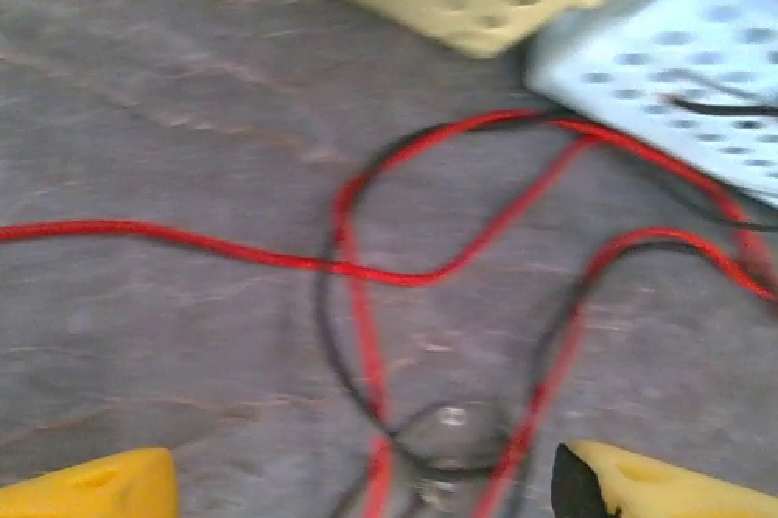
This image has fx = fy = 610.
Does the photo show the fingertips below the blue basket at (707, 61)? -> Yes.
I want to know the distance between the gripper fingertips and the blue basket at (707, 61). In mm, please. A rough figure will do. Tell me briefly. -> 174 millimeters.
